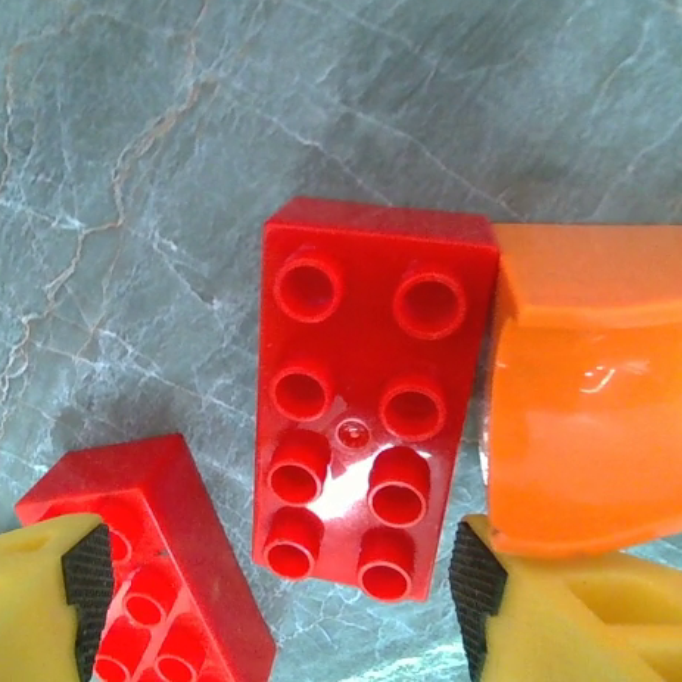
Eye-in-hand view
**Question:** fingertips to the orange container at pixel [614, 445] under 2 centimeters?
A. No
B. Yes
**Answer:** A

